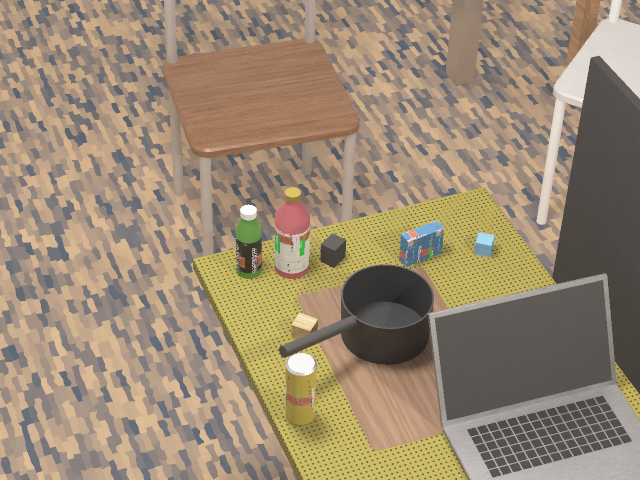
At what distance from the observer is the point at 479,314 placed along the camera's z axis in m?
2.56

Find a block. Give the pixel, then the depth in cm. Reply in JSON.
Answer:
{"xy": [303, 326], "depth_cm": 273.3}

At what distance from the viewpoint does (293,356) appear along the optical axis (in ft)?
8.32

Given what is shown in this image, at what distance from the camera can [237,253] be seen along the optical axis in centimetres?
284.4

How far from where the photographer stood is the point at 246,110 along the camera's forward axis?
3798 mm

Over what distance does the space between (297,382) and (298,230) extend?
37.8 cm

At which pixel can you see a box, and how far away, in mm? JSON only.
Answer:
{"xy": [421, 243], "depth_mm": 2887}

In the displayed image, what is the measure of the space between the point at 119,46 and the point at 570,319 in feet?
8.41

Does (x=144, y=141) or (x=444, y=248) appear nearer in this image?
(x=444, y=248)

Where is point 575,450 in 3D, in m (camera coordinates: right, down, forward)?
(0.438, 0.361, 2.551)

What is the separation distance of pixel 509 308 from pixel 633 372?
671mm

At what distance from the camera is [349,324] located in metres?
2.65

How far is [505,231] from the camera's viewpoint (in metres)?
3.00

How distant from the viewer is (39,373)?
3.72 metres

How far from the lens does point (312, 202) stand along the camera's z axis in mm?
4245

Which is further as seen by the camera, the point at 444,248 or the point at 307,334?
the point at 444,248

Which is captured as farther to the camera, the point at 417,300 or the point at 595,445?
the point at 417,300

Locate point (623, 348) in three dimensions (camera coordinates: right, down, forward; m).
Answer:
(0.644, 0.230, 3.152)

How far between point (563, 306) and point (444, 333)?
226 millimetres
